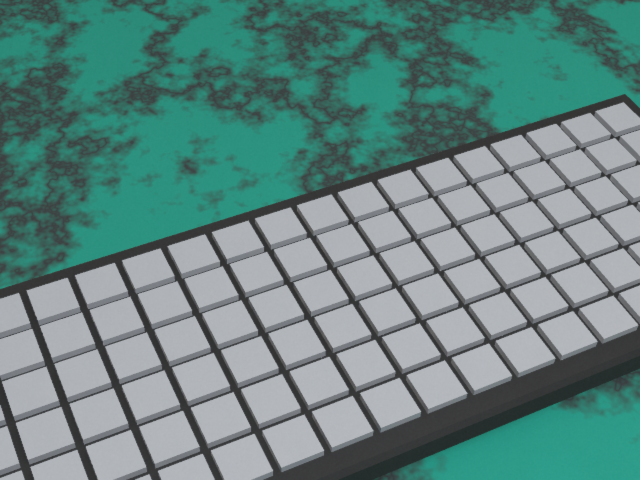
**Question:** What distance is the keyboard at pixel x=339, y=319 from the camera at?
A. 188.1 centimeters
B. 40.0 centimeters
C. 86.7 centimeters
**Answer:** B

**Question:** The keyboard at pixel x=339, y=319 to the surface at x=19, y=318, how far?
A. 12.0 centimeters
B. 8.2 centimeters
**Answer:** A

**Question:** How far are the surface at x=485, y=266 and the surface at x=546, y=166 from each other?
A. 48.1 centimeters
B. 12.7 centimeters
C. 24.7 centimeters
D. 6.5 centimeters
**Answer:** D

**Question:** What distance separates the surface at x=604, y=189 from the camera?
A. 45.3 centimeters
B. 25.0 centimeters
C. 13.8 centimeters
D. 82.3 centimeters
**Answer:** A

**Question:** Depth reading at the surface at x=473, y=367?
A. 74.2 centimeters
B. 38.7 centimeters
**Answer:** B

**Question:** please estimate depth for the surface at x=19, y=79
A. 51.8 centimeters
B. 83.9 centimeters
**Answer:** A

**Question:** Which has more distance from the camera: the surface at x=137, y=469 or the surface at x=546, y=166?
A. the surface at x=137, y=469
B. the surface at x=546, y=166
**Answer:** B

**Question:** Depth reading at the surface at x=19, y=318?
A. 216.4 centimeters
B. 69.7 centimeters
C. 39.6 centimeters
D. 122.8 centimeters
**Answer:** C

